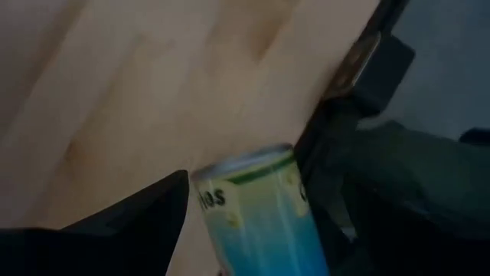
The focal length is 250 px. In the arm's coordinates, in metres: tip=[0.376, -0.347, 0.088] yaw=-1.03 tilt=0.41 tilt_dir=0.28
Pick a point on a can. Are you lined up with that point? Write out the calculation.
Can: at (249, 186)
Where the gripper would land: (257, 176)
Offset right in the picture ≈ -0.006 m
Offset up in the picture ≈ -0.006 m
Picture right, in the arm's axes = (cos(yaw), sin(yaw)) = (cos(-1.03), sin(-1.03)) = (0.515, -0.857)
Picture up, in the arm's axes = (-sin(yaw), cos(yaw)) = (0.857, 0.515)
Move = offset right × picture right + offset up × picture up = -0.006 × (0.515, -0.857) + (-0.006) × (0.857, 0.515) = (-0.008, 0.002) m
New position = tip + move = (0.376, -0.347) + (-0.008, 0.002) = (0.368, -0.345) m
Length of the move = √((-0.008)² + 0.002²) = 0.008 m
Lined up (within 0.02 m)? 0.008 < 0.02, so yes
